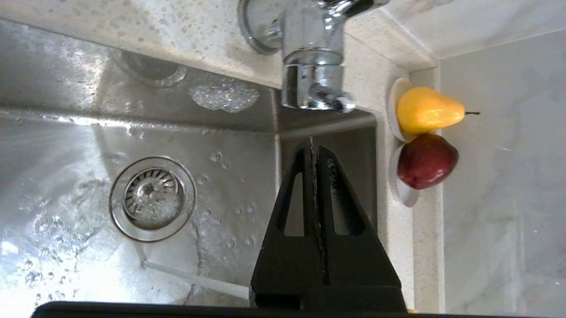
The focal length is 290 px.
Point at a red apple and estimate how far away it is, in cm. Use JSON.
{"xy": [426, 160], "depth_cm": 43.4}
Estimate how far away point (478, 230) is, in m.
0.472
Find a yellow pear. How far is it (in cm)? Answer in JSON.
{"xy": [426, 111], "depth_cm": 45.1}
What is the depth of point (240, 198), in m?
0.529
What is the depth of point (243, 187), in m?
0.535
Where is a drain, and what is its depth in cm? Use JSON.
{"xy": [152, 199], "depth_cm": 41.4}
